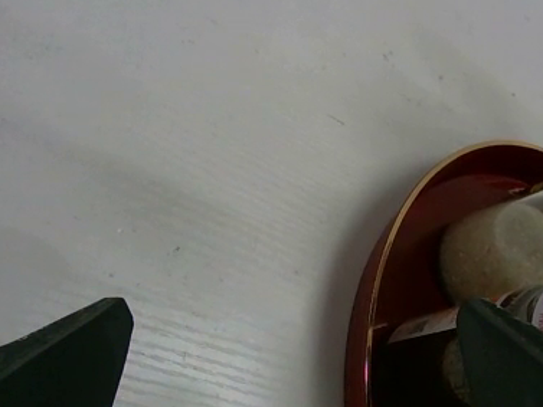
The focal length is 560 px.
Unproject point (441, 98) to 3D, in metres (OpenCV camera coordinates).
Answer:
(0.105, -0.064, 0.344)

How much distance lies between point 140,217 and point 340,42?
0.160 metres

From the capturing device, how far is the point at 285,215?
0.254m

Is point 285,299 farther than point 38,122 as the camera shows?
Yes

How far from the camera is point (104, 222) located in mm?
212

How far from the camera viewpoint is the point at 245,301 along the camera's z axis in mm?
229

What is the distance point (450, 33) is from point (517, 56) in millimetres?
73

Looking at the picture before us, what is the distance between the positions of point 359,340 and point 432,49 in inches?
8.32

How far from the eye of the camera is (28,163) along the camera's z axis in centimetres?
20.6

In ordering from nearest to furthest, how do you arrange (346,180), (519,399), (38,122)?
(519,399) → (38,122) → (346,180)

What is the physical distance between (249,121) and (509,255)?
13.4 centimetres

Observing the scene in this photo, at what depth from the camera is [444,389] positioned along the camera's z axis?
20.9 centimetres

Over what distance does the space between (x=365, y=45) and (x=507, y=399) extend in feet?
0.829

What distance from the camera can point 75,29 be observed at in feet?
0.771

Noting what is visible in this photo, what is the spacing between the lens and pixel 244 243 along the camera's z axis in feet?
0.781

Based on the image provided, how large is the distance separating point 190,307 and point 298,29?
0.162m

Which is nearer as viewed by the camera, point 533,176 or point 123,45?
point 123,45

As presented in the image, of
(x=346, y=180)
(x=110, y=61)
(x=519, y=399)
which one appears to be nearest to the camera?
(x=519, y=399)

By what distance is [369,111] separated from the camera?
30.6 centimetres

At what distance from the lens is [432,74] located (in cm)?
34.7

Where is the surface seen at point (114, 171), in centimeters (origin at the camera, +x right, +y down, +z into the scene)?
(-6.0, -1.2, 22.1)

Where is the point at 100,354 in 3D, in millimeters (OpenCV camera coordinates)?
(-40, 35, 131)

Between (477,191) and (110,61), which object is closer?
(110,61)
